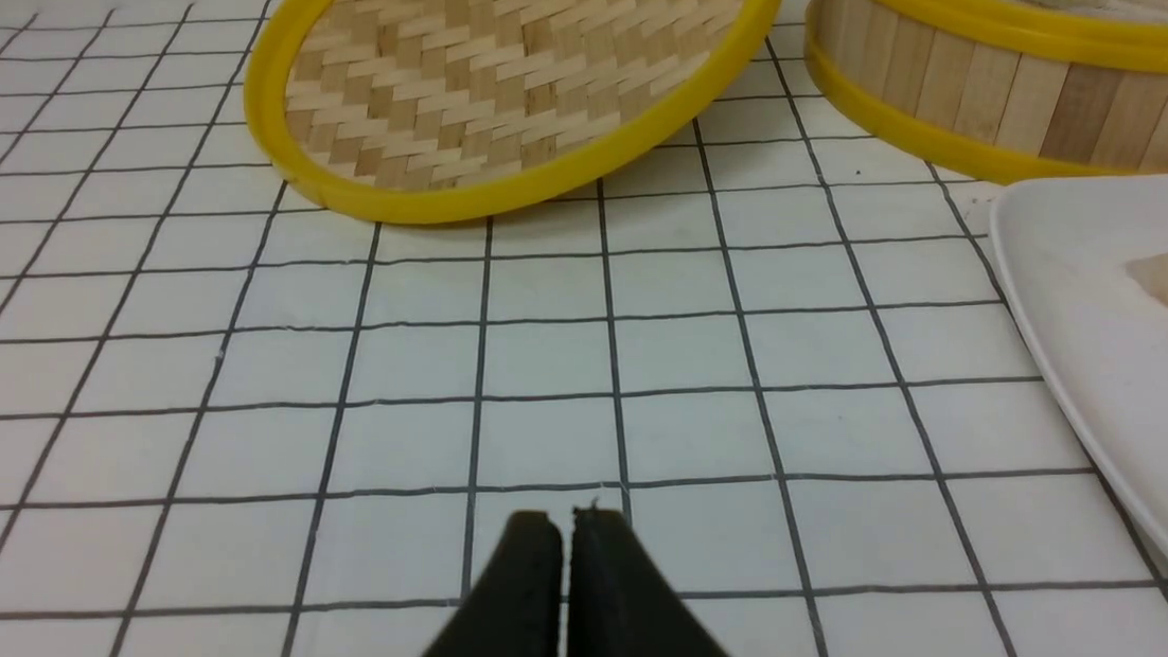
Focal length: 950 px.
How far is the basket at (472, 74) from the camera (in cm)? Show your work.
Physical size ≈ 20.0 cm
Opposite edges: (245, 86), (727, 86)
Apparent size = 727 − 245 = 482 px
Depth = focal length × physical size ÷ apparent size = 950 × 20.0 ÷ 482 = 39.4 cm
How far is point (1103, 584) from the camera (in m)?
0.260
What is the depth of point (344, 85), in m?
0.418
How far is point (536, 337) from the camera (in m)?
0.342
